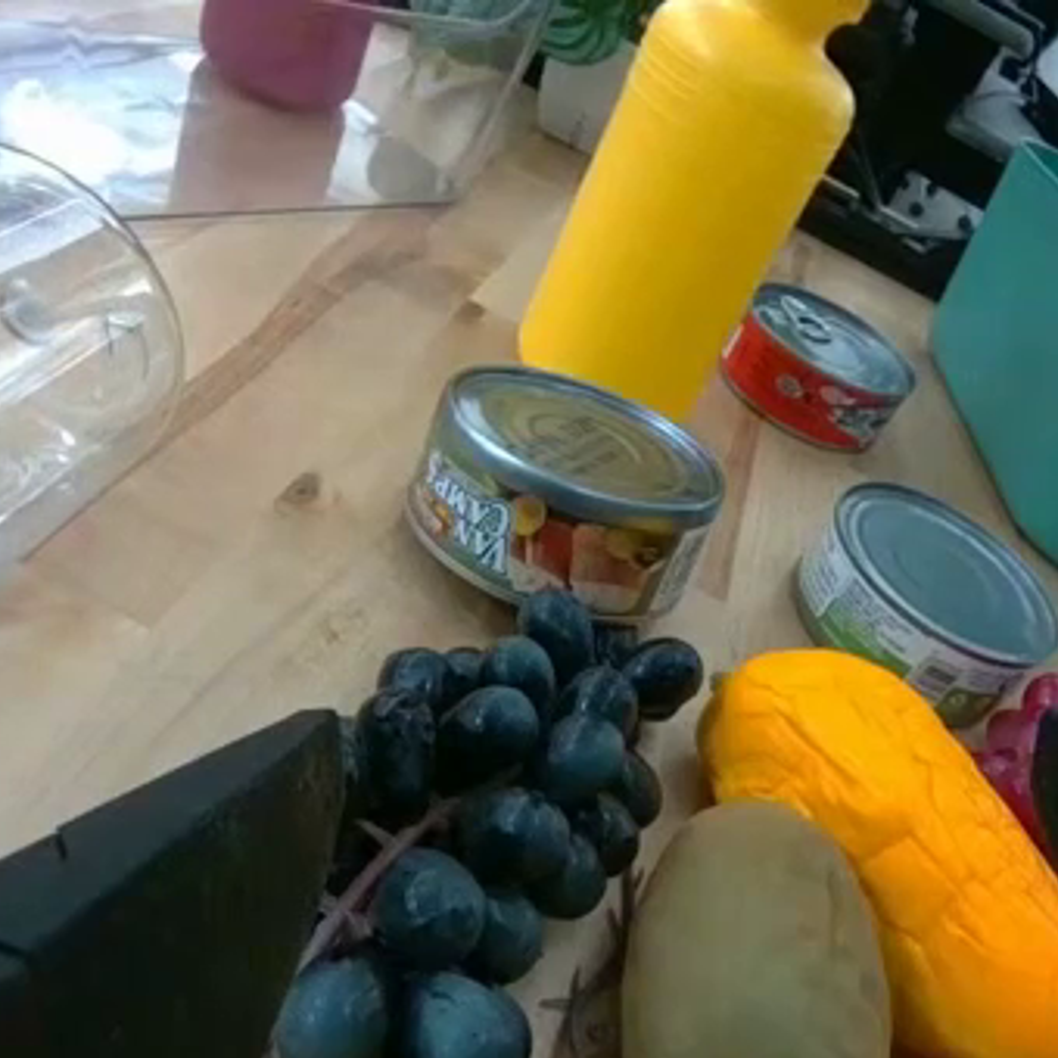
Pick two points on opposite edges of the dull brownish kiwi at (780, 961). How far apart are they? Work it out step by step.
True size ≈ 4.7 cm
Edge pixels: (627, 961), (882, 961)
Apparent size = 882 − 627 = 255 px
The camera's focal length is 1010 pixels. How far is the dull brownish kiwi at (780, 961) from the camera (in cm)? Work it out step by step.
Depth = focal length × true size ÷ apparent size = 1010 × 4.7 ÷ 255 = 18.6 cm
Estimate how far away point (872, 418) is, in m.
0.44
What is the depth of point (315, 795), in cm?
9.8
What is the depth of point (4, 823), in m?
0.18
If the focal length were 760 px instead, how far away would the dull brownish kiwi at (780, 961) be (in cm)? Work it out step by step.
Depth = focal length × true size ÷ apparent size = 760 × 4.7 ÷ 255 = 14.0 cm
